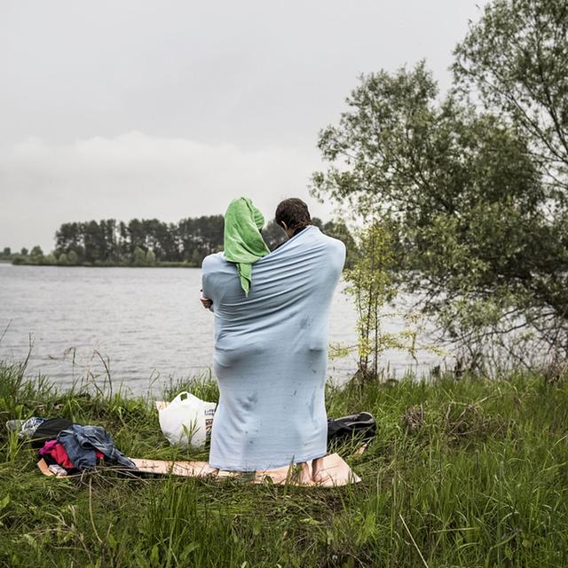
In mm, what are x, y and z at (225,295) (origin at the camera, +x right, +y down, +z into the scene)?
(-406, 78, 4816)

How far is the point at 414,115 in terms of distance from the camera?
11500 millimetres

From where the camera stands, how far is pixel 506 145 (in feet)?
36.3

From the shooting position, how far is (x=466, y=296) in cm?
1062

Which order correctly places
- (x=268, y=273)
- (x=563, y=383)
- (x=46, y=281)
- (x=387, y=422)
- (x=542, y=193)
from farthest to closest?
(x=46, y=281)
(x=542, y=193)
(x=563, y=383)
(x=387, y=422)
(x=268, y=273)

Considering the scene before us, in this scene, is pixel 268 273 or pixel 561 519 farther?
pixel 268 273

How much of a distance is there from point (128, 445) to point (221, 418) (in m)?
0.94

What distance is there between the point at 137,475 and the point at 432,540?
2.09 meters

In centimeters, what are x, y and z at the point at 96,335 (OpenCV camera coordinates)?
(-628, 174, 2306)

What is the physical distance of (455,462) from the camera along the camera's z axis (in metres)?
4.23

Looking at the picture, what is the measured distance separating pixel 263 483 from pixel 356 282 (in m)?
4.31

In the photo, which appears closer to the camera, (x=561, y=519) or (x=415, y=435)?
(x=561, y=519)

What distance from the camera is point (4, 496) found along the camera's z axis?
399cm

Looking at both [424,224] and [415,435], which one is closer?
[415,435]

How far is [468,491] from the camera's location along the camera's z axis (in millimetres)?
3766

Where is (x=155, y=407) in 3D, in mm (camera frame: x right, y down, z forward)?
(-1217, 1175, 6539)

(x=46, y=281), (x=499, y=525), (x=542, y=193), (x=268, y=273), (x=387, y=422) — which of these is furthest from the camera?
(x=46, y=281)

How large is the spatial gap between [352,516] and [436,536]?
0.43 m

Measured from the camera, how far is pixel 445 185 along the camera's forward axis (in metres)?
11.6

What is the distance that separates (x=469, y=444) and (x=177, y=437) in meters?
2.30

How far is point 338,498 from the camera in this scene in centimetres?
430

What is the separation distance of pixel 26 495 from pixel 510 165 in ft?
30.2

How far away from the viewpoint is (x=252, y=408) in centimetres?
482
